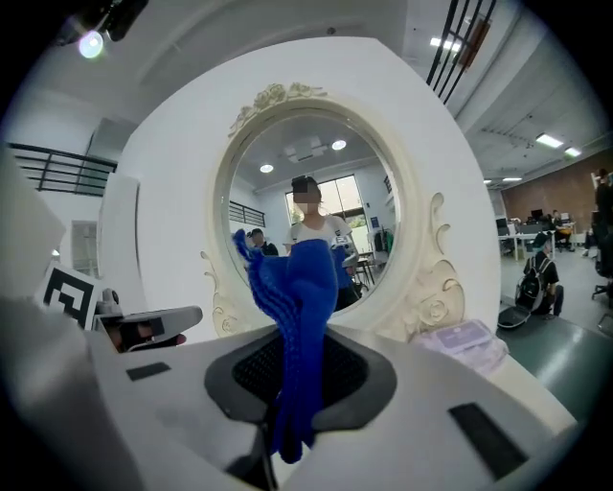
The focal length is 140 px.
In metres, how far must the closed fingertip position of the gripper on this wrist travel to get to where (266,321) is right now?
0.258

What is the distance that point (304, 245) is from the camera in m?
0.103

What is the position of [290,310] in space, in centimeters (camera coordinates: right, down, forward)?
(-1.1, 3.8, 8.6)

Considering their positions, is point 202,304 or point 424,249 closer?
point 424,249

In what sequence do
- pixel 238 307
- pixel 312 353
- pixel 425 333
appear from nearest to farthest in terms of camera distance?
pixel 312 353 → pixel 425 333 → pixel 238 307

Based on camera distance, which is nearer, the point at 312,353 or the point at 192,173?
the point at 312,353

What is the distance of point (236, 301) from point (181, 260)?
27.1cm

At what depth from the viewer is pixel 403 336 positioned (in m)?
0.247

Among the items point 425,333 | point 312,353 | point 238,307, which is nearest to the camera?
point 312,353

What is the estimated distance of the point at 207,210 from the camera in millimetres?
358

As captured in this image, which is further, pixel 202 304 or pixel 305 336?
pixel 202 304

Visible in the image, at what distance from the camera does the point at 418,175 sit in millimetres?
226

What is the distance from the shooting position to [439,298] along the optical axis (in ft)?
0.738

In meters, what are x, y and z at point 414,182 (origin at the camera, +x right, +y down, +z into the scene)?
(0.205, -0.127, 0.227)

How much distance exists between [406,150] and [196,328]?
30.88 inches

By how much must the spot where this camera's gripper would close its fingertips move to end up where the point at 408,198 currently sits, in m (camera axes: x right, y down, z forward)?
(0.196, -0.147, 0.125)

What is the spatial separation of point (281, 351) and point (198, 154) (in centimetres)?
60.9

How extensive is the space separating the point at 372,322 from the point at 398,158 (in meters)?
0.335

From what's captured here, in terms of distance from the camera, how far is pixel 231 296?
34.2 cm

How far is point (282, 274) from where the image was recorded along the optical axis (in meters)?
0.097

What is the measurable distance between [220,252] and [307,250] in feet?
1.121

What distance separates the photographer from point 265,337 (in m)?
0.077

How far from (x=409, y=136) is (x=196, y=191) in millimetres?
592

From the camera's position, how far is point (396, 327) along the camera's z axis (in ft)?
0.825

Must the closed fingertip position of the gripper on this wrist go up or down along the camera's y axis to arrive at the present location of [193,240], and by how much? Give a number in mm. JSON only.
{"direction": "up", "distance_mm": 80}

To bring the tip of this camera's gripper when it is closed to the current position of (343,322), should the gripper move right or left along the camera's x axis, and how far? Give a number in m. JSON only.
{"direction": "right", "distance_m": 0.083}

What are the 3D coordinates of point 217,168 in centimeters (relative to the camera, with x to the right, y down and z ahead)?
(-25.9, -23.2, 34.6)
